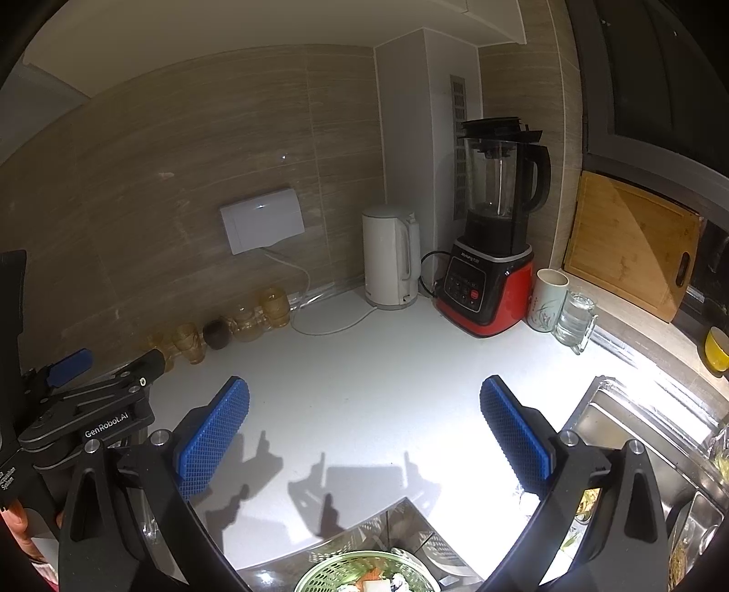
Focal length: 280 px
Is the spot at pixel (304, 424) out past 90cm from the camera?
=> no
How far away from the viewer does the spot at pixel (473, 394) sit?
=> 48.3cm
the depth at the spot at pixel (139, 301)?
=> 53.8cm
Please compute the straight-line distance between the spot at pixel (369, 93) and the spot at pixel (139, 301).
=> 81.3cm
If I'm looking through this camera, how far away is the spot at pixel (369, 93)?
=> 61.9cm
